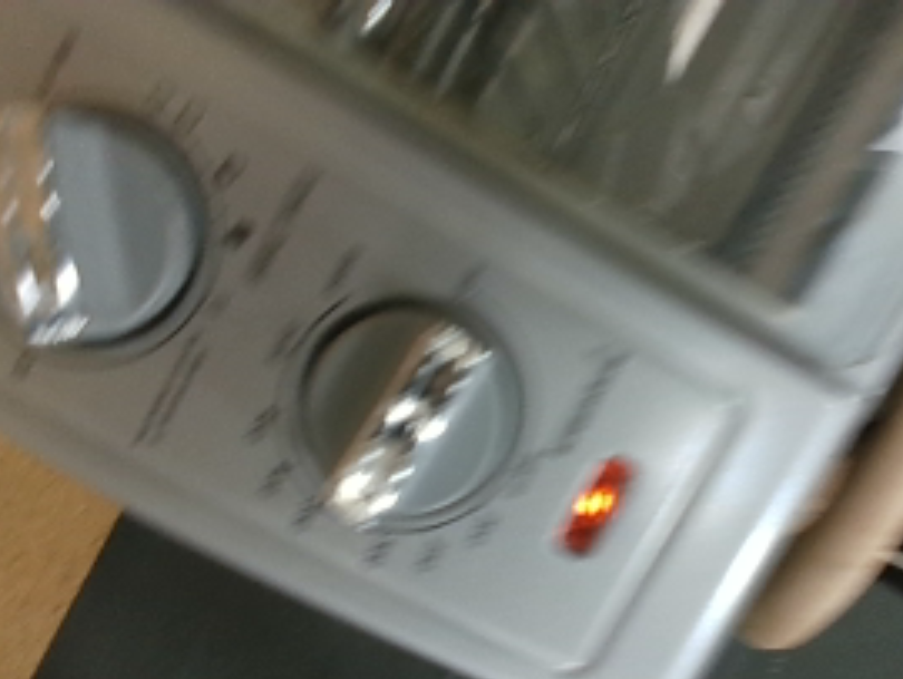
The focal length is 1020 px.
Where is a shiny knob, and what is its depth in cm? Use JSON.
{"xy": [98, 202], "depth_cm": 16.8}
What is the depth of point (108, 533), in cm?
55.3
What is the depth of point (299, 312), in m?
0.18
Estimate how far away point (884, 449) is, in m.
0.22
